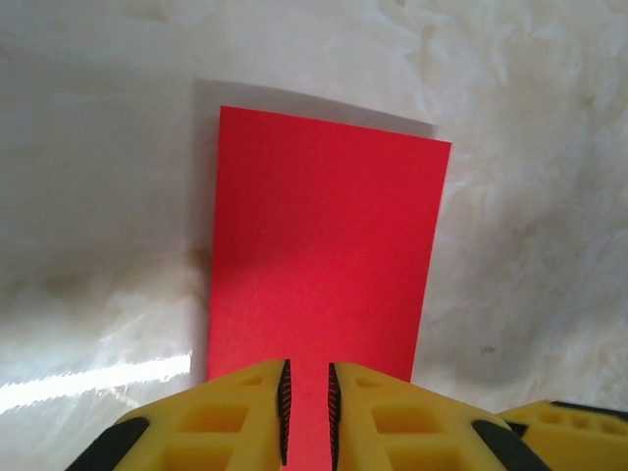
- Who's farther from the camera here, the spot at pixel (575, 145) or the spot at pixel (308, 272)?
[A] the spot at pixel (575, 145)
[B] the spot at pixel (308, 272)
- A
- Who's farther from the camera here, the spot at pixel (515, 383) or the spot at pixel (219, 221)?
[A] the spot at pixel (515, 383)
[B] the spot at pixel (219, 221)
- A
- Who's farther from the camera here, the spot at pixel (595, 183) or the spot at pixel (240, 184)?
[A] the spot at pixel (595, 183)
[B] the spot at pixel (240, 184)
- A
- Check whether the distance from the camera to the spot at pixel (23, 398) is below 51 mm.
[A] No
[B] Yes
- A
- what's the real distance the spot at pixel (219, 221) to the spot at pixel (308, 272)
[A] 258 mm
[B] 73 mm
[C] 38 mm
[D] 137 mm
- C
- Q: distance between the spot at pixel (23, 398) and the spot at pixel (595, 183)?
[A] 573 mm
[B] 306 mm
- B
- Please estimate how far the spot at pixel (575, 145) lies from the spot at pixel (240, 184).
[A] 207 mm
[B] 37 mm
[C] 66 mm
[D] 117 mm
- A
